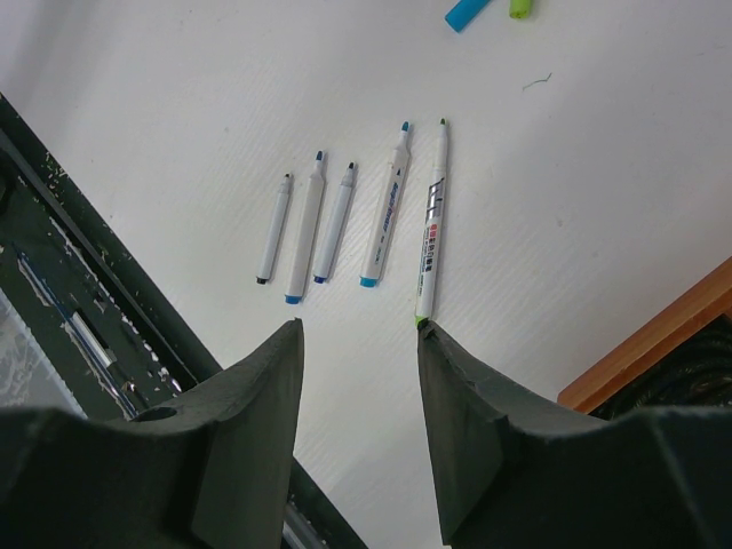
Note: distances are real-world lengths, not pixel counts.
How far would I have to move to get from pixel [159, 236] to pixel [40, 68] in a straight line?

241 mm

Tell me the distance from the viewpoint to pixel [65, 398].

449 mm

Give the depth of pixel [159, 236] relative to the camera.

391 mm

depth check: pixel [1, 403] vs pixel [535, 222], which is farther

pixel [1, 403]

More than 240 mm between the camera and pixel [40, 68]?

yes

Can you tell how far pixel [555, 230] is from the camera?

259 mm

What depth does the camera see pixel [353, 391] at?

318 mm

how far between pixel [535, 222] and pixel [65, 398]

472 mm

